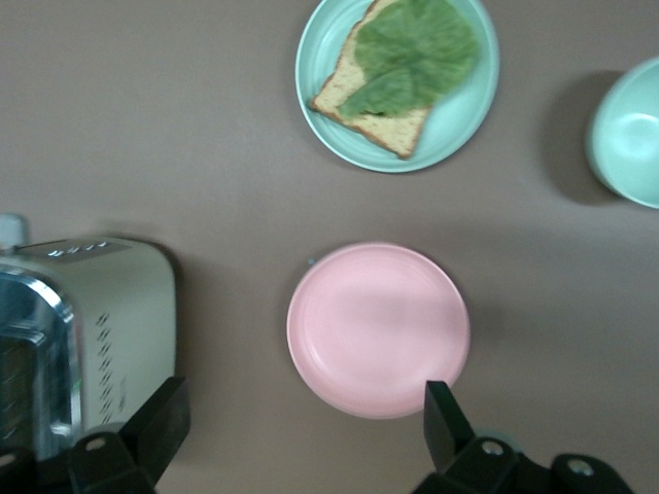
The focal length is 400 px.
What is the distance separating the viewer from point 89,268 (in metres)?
0.34

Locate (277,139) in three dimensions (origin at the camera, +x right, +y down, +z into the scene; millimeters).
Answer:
(-61, -124, 440)

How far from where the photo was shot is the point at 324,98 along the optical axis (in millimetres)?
406

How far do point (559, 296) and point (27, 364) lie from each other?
514mm

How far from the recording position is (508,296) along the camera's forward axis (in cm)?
44.2

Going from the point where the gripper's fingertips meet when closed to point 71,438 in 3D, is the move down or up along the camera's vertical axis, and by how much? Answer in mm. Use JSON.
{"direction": "down", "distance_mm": 89}

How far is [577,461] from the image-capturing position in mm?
96

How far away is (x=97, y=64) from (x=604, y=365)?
66.4cm

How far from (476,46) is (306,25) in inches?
6.92

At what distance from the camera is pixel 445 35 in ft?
1.25

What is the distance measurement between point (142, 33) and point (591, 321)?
0.59 metres

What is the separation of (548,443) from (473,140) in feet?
1.18

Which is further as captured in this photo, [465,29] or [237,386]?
[237,386]

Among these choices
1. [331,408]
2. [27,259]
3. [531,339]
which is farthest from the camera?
[331,408]

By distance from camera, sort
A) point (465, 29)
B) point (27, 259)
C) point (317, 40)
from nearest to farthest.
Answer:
point (27, 259)
point (465, 29)
point (317, 40)

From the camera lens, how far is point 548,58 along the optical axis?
40.2cm

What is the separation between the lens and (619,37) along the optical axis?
1.291 ft

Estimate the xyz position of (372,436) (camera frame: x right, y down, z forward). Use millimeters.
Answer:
(48, 225, 483)

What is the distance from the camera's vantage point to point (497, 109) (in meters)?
0.41

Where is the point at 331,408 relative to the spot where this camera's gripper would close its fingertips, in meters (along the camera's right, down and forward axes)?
(0.008, 0.128, 0.318)

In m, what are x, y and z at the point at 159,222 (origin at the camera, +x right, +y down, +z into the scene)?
(-0.204, -0.034, 0.467)

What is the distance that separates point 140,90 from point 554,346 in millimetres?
548

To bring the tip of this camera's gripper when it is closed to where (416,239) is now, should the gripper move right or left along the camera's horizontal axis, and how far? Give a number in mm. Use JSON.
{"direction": "right", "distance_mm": 103}

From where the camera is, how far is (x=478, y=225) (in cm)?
43.4

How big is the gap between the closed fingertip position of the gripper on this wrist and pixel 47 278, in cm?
25.6

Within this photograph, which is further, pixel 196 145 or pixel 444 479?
pixel 196 145

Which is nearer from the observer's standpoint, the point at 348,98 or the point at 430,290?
the point at 348,98
